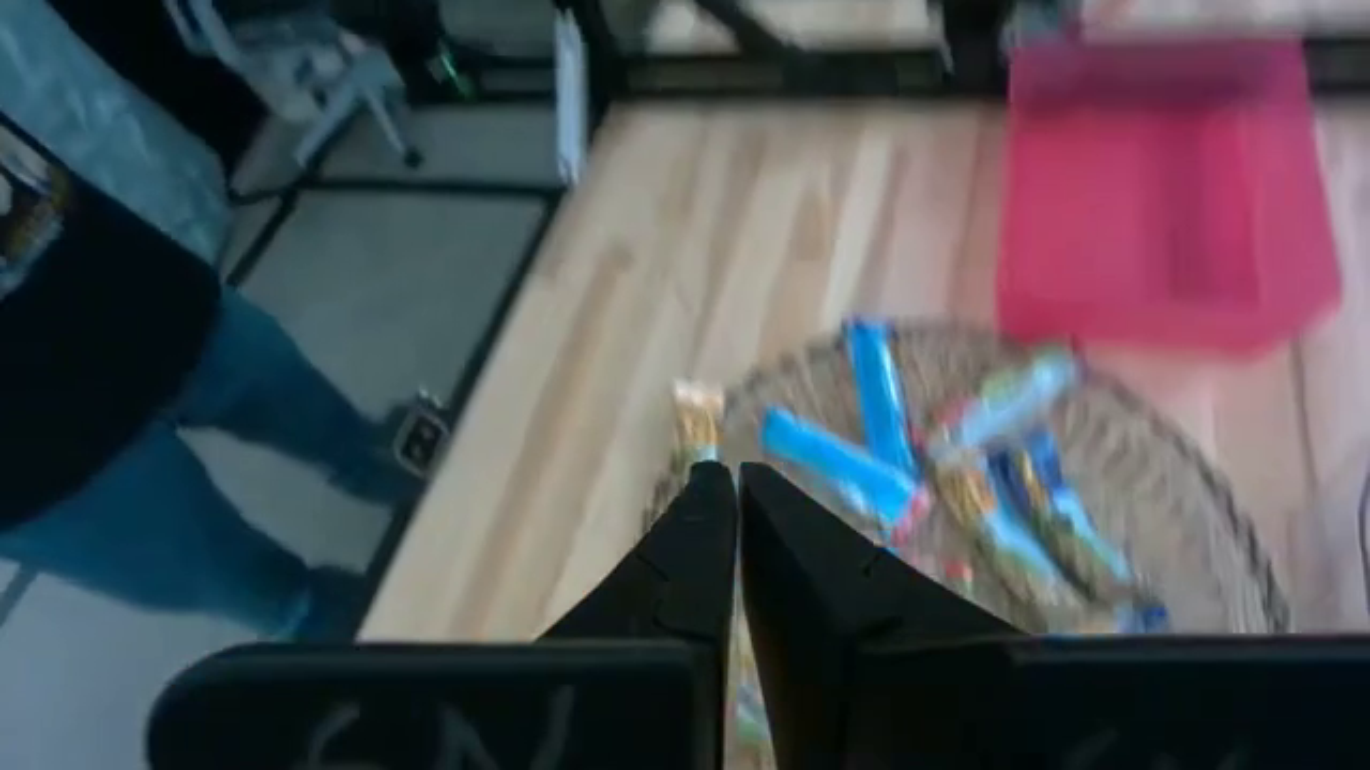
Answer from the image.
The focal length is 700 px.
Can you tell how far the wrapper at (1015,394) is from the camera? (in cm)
46 cm

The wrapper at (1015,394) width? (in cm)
4 cm

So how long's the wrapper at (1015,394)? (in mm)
115 mm

